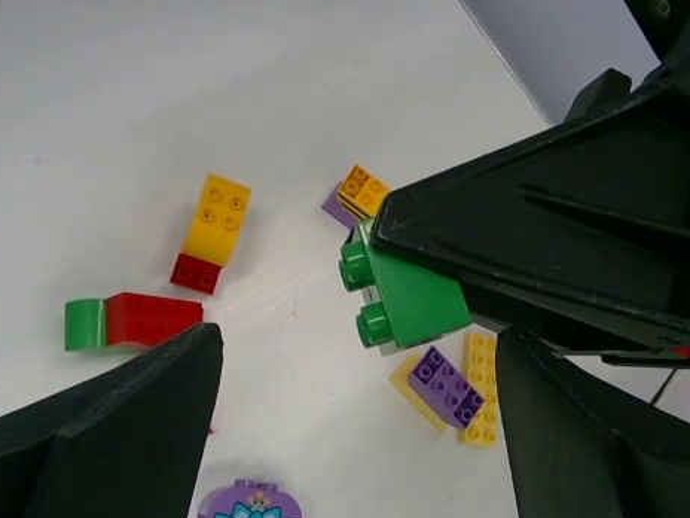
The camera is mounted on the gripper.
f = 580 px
In this image, is the purple brick at 436,380 less than 20 centimetres from the tips of the fingers? True or false?
False
How far laterally do the gripper fingers have to travel to be aligned with the green brick at 86,332? Give it in centimeters.
17.5 centimetres left
Looking at this photo, what's the depth of the green brick at 86,332? Give it in centimeters.
35.9 centimetres
